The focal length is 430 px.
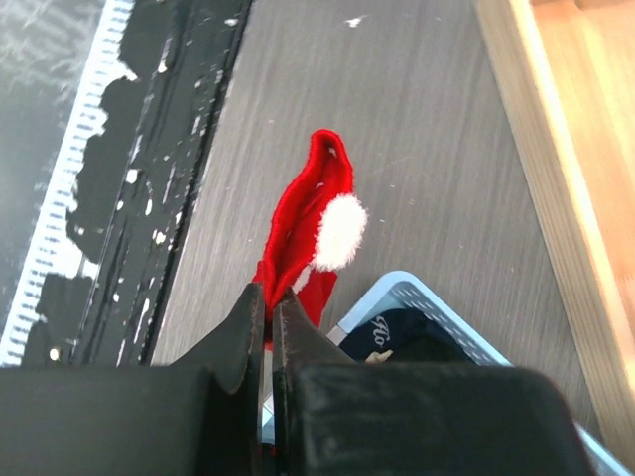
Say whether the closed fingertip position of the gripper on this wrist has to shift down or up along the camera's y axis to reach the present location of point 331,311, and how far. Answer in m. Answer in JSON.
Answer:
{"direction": "down", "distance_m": 0.048}

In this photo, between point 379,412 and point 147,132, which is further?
point 147,132

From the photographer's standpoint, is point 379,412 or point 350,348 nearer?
point 379,412

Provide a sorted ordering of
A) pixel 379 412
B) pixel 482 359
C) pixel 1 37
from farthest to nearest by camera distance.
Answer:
pixel 1 37 → pixel 482 359 → pixel 379 412

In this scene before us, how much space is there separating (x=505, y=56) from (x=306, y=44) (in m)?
0.184

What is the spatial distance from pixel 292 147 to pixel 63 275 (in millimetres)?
243

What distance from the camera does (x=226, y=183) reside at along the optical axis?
398 mm

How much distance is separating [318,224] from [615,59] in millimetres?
456

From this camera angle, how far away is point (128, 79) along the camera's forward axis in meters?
0.393

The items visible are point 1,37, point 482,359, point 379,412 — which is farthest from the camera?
point 1,37

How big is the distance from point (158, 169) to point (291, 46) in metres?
0.175

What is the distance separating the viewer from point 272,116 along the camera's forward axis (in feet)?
1.339

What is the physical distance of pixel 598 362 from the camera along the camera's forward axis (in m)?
0.394

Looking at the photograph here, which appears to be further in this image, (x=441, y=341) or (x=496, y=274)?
(x=496, y=274)

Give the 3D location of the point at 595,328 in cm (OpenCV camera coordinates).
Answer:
(23.7, 7.8, 38.8)

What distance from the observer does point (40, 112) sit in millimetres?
380

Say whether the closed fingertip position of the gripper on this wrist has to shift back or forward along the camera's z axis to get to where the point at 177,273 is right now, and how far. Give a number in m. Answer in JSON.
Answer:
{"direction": "forward", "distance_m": 0.238}

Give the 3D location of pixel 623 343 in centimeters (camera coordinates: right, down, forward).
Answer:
(24.6, 8.6, 36.8)

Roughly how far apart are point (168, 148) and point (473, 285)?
1.028 feet

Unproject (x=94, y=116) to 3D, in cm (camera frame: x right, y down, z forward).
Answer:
(-21.0, -11.5, 38.6)

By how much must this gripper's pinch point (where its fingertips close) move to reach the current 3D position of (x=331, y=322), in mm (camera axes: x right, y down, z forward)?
(30, 58, 249)

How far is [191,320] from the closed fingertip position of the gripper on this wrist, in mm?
261

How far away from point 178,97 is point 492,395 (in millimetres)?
419

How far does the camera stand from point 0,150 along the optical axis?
1.225 feet

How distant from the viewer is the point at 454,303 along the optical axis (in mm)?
411

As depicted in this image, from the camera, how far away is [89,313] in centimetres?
37.1

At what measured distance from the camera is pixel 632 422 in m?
0.373
